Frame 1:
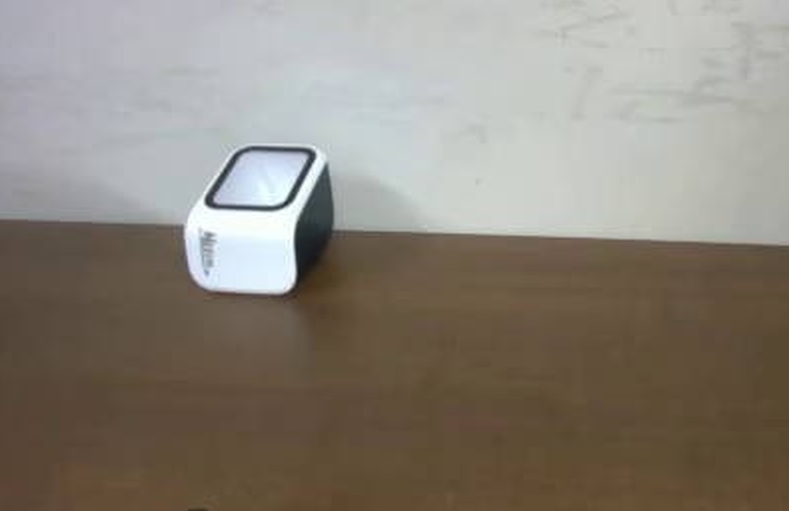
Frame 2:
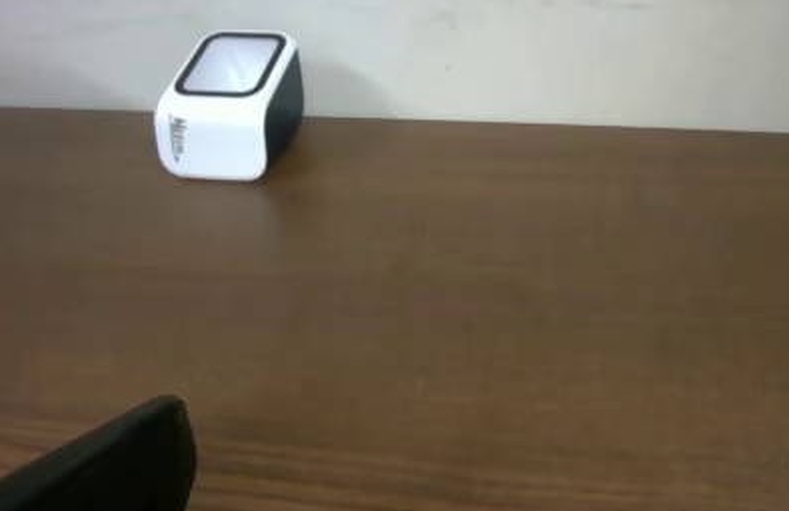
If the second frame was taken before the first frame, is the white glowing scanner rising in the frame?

no

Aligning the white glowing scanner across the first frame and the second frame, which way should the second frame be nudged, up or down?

down

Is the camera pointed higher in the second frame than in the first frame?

no

